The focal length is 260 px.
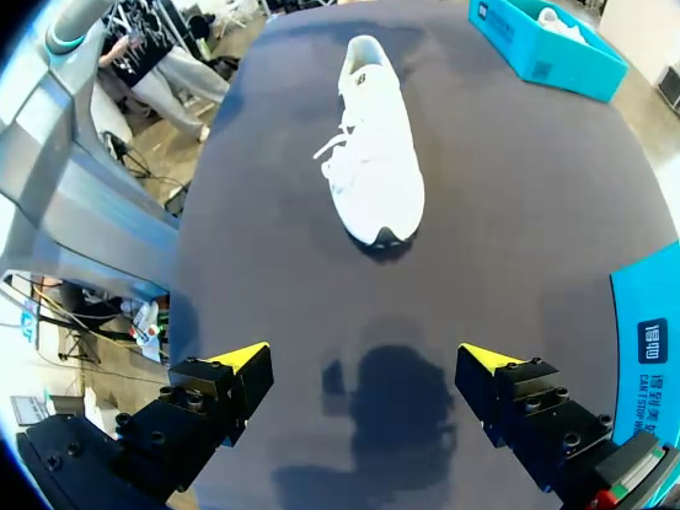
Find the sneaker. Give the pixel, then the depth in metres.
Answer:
[376,161], 0.238 metres

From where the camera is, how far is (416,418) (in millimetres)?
226

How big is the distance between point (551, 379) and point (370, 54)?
38.8cm

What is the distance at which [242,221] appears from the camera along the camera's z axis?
34.3 cm

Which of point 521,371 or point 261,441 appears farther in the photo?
point 261,441

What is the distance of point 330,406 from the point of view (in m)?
0.249

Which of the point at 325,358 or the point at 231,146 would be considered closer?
the point at 325,358

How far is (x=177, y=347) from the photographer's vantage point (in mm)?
307

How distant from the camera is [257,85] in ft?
1.496

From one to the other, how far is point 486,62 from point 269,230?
544 mm

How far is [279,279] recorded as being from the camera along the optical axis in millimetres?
305

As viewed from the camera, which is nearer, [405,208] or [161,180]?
[405,208]

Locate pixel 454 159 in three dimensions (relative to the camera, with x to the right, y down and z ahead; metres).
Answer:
(0.152, -0.130, 0.307)

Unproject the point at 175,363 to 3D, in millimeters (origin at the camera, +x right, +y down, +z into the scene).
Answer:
(-247, 157, 301)

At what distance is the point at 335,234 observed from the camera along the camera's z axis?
30.8 cm

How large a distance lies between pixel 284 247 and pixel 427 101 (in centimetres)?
31.8

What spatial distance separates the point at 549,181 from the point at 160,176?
2285mm

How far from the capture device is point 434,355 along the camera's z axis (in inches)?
9.57
